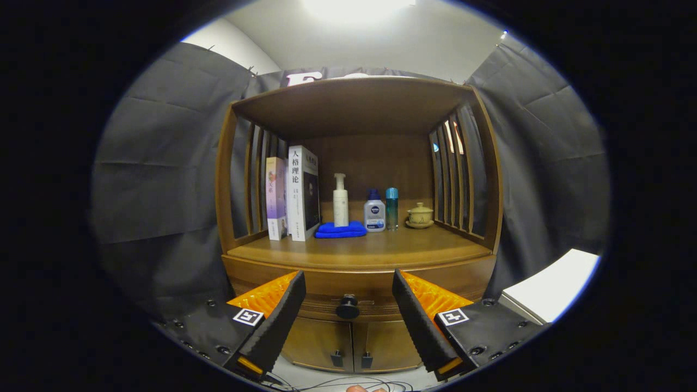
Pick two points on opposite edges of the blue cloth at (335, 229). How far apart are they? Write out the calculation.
True size ≈ 12.8 cm
Opposite edges: (316, 230), (365, 228)
Size in pixels = √((365 − 316)² + (230 − 228)²) = 49 px
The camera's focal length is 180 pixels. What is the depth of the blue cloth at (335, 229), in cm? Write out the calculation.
Distance from the camera = focal length × true size ÷ size in pixels = 180 × 12.8 ÷ 49 = 47.0 cm
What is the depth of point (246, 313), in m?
0.061
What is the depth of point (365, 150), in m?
0.610
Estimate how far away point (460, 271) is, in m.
0.244
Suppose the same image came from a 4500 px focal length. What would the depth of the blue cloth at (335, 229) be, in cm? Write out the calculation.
Distance from the camera = focal length × true size ÷ size in pixels = 4500 × 12.8 ÷ 49 = 1175.5 cm
